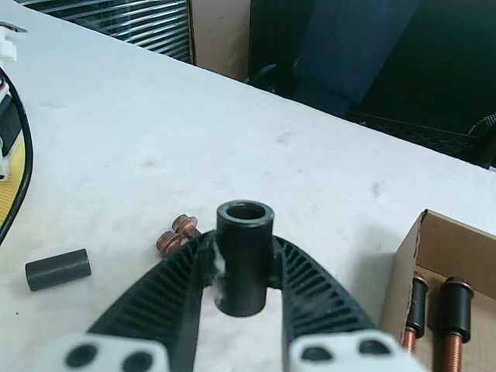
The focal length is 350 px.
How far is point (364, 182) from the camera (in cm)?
35.7
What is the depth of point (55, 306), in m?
0.208
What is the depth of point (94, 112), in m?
0.377
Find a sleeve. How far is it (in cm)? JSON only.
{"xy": [246, 271], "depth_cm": 12.3}
